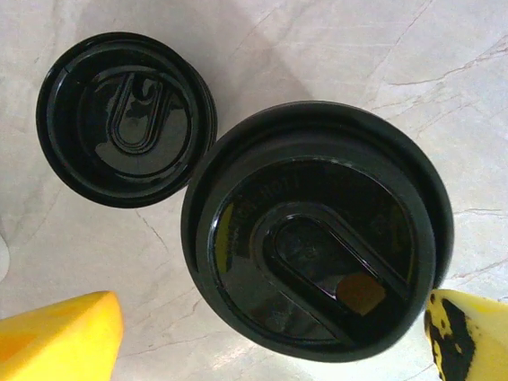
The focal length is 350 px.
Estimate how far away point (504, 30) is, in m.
0.19
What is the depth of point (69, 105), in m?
0.19
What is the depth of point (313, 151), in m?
0.10
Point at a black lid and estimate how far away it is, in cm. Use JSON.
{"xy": [126, 120], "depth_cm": 19.8}
